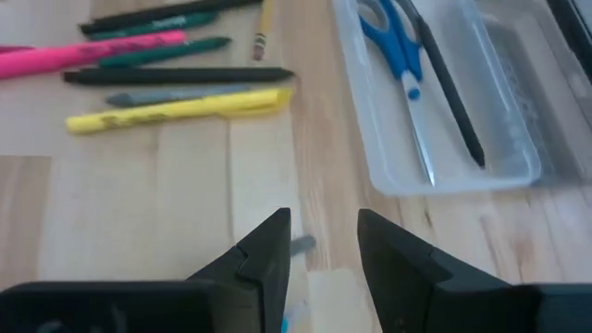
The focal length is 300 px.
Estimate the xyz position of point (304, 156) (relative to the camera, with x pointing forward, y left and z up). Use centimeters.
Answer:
(21.2, -0.5, 0.8)

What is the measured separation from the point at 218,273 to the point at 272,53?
0.206m

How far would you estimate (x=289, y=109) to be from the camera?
221 millimetres

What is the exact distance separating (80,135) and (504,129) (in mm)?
294

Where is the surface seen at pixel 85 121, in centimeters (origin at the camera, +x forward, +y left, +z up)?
(16.7, 11.9, 2.7)

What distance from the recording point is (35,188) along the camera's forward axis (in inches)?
6.09

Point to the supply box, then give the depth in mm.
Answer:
[435, 139], 254 mm

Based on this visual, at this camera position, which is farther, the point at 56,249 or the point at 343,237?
the point at 343,237

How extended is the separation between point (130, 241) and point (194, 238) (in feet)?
0.107

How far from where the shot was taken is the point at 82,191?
0.528 feet

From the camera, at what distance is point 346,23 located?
0.794 feet

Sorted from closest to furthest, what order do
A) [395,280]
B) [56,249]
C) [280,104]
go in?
1. [395,280]
2. [56,249]
3. [280,104]

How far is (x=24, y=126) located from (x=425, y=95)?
0.284 metres

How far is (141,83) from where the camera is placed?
191mm

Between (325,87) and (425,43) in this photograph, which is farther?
(425,43)

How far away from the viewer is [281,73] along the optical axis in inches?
8.78

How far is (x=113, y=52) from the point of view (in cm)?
18.9

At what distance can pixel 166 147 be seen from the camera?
0.183 metres
